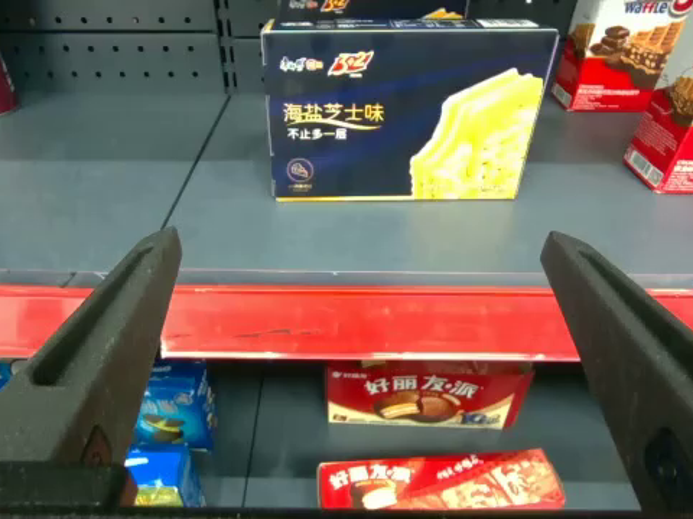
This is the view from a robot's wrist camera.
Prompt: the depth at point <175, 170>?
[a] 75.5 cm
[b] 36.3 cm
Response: b

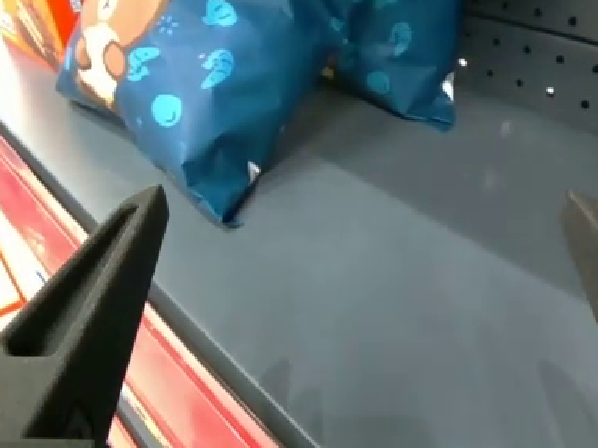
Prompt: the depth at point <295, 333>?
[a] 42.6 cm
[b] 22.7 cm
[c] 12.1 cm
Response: b

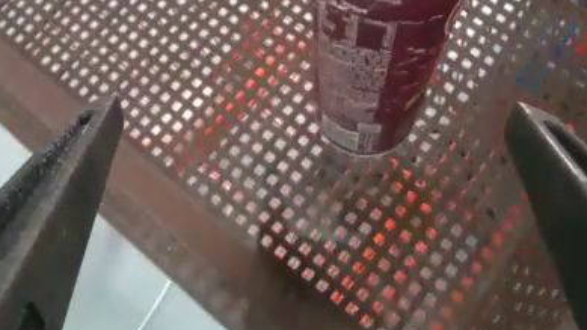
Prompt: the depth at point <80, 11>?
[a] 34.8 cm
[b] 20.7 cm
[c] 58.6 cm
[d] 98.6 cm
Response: a

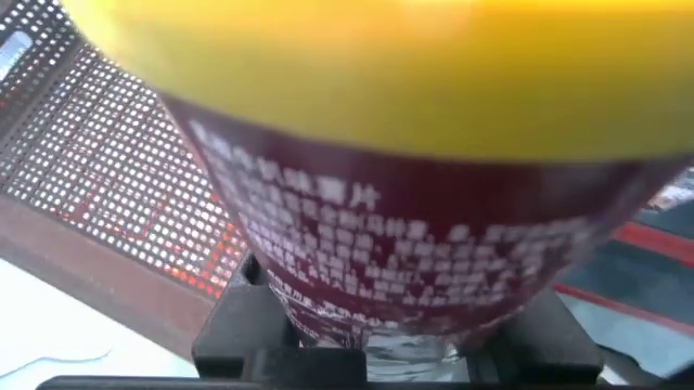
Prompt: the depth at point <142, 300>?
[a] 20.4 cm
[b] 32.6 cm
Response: b

